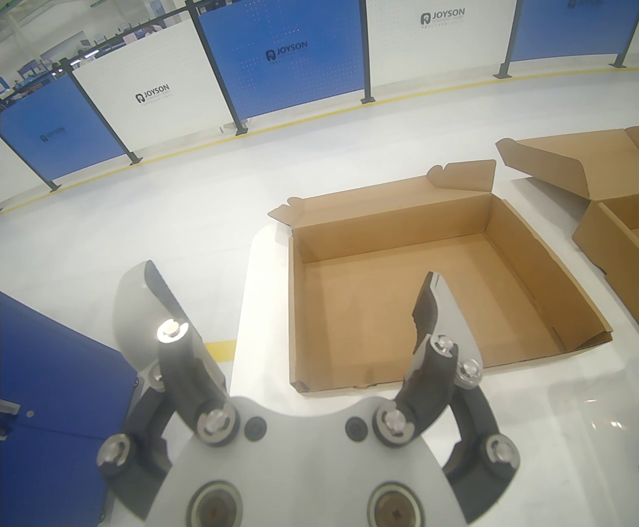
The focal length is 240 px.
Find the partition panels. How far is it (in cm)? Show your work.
Pixel: (279, 60)
Edge pixels: (217, 66), (361, 29)
Size in the image = √((361 − 217)² + (66 − 29)²) = 149 px
Real size ≈ 148.2 cm
Distance from the camera = focal length × real size / size in the image = 240 × 148.2 / 149 = 238.7 cm
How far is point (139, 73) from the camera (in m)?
2.325
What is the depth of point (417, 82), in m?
2.594
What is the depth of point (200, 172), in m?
2.444
